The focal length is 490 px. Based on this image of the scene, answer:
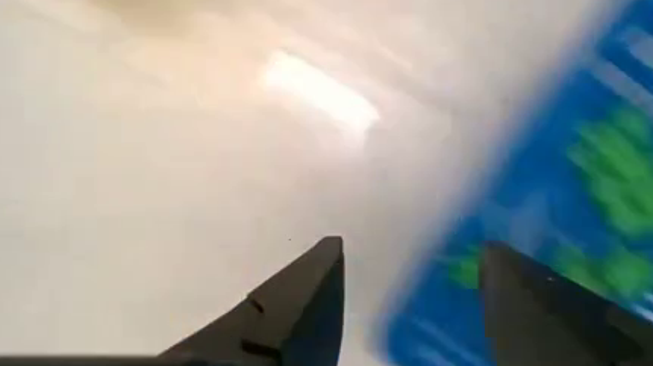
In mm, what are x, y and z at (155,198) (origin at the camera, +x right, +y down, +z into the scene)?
(-76, 7, 226)

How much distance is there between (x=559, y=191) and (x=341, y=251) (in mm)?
150

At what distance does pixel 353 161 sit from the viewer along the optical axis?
0.735ft

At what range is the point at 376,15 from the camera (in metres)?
0.224

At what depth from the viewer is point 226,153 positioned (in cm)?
22.5

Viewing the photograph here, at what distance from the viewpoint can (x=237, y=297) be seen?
22.5 centimetres

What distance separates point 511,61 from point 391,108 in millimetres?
60

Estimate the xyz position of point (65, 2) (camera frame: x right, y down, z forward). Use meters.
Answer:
(-0.115, -0.081, 0.227)

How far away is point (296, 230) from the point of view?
0.737 ft

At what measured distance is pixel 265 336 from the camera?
65 mm

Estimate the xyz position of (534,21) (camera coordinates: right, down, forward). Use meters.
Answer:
(0.097, -0.075, 0.221)

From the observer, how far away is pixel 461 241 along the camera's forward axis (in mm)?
213

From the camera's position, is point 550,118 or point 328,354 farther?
point 550,118

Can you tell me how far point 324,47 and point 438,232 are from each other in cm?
9.9

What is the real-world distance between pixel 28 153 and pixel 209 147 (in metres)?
0.080

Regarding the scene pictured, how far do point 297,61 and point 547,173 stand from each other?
0.401ft

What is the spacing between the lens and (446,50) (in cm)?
22.3

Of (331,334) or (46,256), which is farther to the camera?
(46,256)

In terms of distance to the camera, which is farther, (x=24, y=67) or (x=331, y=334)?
(x=24, y=67)

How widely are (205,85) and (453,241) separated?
131 millimetres

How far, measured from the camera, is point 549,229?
0.687 ft
